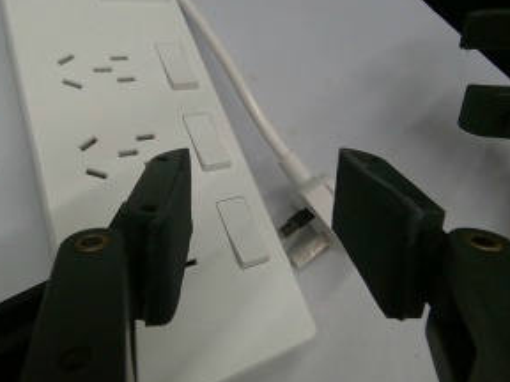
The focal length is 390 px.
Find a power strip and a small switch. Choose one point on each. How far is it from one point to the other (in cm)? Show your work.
Power strip: at (119, 94), depth ≈ 16.9 cm
Small switch: at (247, 241), depth ≈ 15.6 cm
Offset across the image ≈ 8.4 cm
Depth offset = 16.9 - 15.6 = 1.3 cm
Straight-line distance = sqrt(offset across the image^2 + depth offset^2) = sqrt(8.4^2 + 1.3^2) = 8.5 cm
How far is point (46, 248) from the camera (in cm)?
15.4
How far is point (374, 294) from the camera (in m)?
0.089
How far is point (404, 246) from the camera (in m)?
0.078
